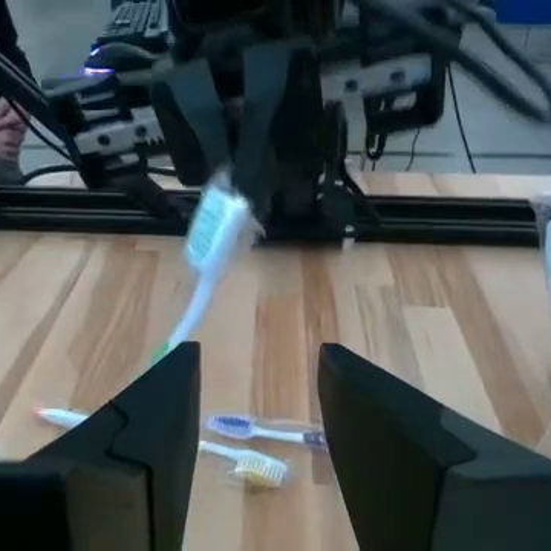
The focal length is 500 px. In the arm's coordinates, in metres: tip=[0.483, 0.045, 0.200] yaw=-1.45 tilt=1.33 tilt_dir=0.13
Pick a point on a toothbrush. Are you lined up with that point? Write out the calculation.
Toothbrush: pixel (238, 427)
Spot straight below the gripper: below the image
Gap right in the image ≈ 0.001 m
Gap up in the image ≈ 0.141 m
Image right, in the arm's axes = (cos(yaw), sin(yaw)) = (cos(-1.45), sin(-1.45)) = (0.121, -0.993)
Image up, in the arm's axes = (-sin(yaw), cos(yaw)) = (0.993, 0.121)
Move = gap right × image right + gap up × image up = 0.001 × (0.121, -0.993) + 0.141 × (0.993, 0.121) = (0.140, 0.016) m
New position = tip + move = (0.483, 0.045) + (0.140, 0.016) = (0.623, 0.061) m
Distance to move = √(0.140² + 0.016²) = 0.141 m
Lined up (within 0.02 m)? 0.141 ≥ 0.02, so no
